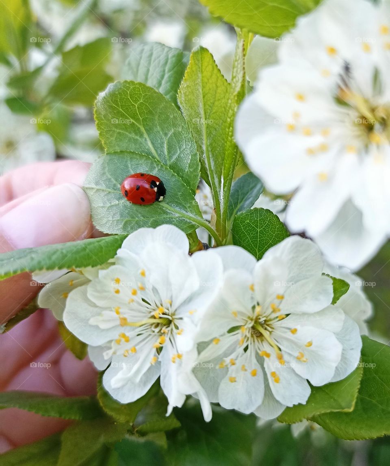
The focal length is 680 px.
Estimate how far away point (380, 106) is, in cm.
8.6
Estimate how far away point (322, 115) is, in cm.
8.7
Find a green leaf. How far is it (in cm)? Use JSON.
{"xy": [210, 120], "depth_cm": 10.8}
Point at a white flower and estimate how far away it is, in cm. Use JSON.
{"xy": [146, 314], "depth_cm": 11.1}
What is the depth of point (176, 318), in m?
0.11
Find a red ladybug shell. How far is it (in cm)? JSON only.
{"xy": [143, 189], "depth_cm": 10.7}
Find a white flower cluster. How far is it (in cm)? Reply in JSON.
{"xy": [209, 323], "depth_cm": 9.9}
